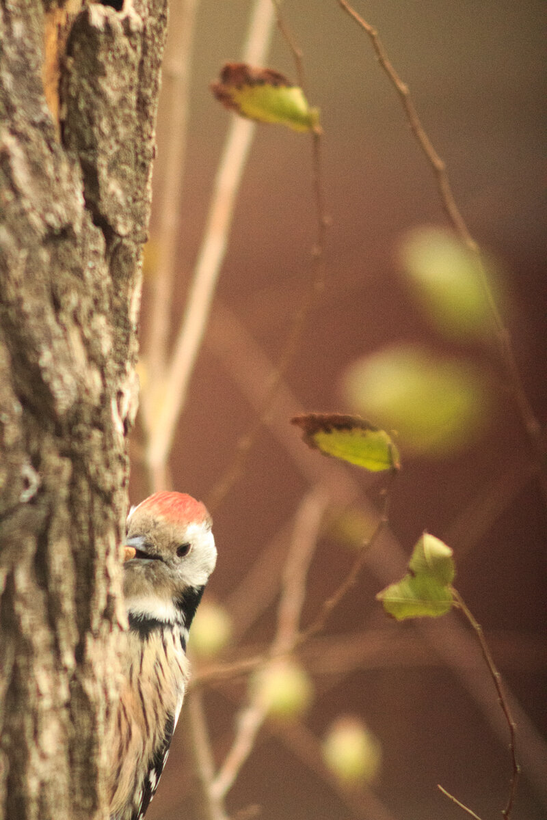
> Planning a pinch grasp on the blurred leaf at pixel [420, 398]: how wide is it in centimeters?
2.5 cm
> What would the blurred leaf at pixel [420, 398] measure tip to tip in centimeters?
4.0 cm
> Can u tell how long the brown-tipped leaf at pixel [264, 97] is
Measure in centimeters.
2.5 cm
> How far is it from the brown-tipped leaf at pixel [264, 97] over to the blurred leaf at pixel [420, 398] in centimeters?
9.0 cm
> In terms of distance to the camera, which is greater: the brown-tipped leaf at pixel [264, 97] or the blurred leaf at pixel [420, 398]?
The blurred leaf
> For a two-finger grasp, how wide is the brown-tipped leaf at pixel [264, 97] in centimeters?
1.2 cm
